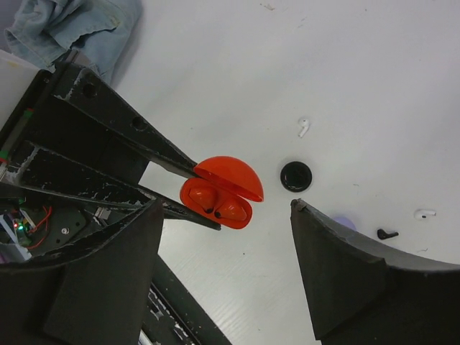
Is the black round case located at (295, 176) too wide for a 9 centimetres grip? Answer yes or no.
No.
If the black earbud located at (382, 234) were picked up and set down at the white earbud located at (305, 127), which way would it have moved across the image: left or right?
left
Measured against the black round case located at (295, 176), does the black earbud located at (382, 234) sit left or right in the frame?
right
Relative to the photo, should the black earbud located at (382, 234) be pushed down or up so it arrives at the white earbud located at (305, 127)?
up
